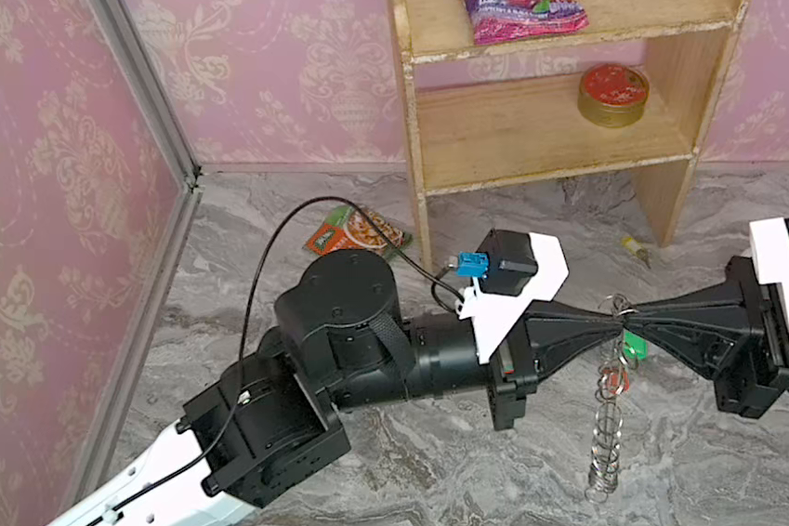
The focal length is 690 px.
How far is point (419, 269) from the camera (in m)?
0.418
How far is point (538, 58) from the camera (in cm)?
110.1
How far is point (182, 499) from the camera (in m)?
0.409
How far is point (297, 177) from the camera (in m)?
1.225
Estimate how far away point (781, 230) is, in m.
0.426
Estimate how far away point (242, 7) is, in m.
1.032
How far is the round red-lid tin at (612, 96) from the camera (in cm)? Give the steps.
Real span ≈ 9.8 cm
Endpoints: (580, 85), (645, 107)
Span in the image = √((645 - 580)² + (107 - 85)²) = 69 px
Distance = focal length · real span / span in the image = 690 · 9.8 / 69 = 98.0 cm
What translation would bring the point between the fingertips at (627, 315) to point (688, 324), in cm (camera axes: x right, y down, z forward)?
3.8, 0.4, -1.7
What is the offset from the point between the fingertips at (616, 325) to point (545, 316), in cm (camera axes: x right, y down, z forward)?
-5.4, -1.0, -2.4
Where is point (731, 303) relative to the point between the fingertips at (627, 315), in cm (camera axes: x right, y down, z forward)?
6.8, -1.1, -1.9
